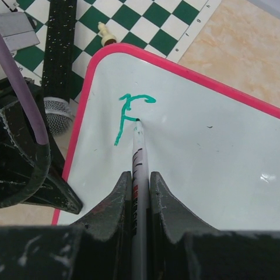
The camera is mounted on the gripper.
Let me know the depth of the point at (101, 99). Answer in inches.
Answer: Close to 7.5 in.
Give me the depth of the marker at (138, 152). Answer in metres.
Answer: Roughly 0.159 m from the viewpoint.
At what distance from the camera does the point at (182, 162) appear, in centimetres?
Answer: Roughly 20.4 cm.
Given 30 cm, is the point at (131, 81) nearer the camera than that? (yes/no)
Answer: yes
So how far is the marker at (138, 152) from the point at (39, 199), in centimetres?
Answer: Around 12.9 cm, point to point.
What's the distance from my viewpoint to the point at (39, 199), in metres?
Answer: It's about 0.236 m away.
